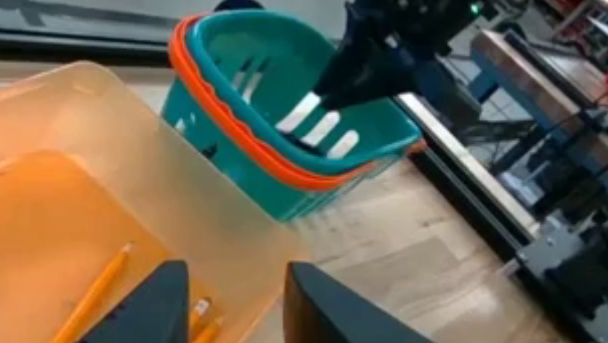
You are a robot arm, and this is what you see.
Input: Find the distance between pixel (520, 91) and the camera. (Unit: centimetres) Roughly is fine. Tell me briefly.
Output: 177 cm, roughly.
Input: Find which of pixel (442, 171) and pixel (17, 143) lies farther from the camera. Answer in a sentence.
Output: Pixel (442, 171), it's more distant.
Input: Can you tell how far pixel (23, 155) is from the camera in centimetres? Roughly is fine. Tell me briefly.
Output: Approximately 39 cm.
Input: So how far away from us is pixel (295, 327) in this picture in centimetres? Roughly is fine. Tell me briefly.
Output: Depth: 9 cm.
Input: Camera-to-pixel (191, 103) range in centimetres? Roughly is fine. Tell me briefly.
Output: Close to 46 cm.
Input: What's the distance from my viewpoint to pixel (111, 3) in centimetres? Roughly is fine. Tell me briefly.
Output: 258 cm, roughly.
